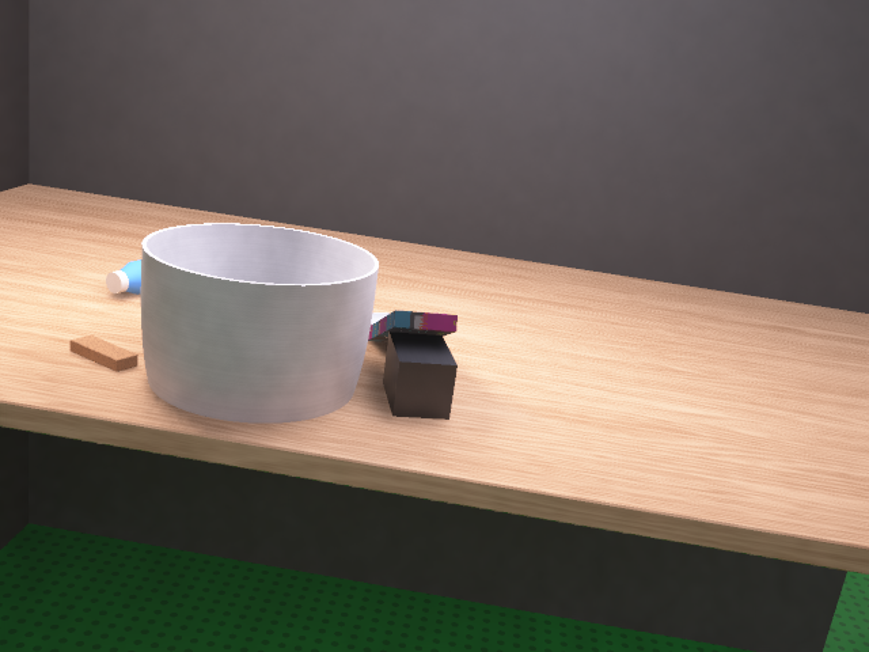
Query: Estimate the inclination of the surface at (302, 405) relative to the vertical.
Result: 10°.
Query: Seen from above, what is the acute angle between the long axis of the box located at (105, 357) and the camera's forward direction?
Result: 59°.
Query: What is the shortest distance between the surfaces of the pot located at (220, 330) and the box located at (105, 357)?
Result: 0.5 in.
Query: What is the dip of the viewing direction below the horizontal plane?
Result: 18°.
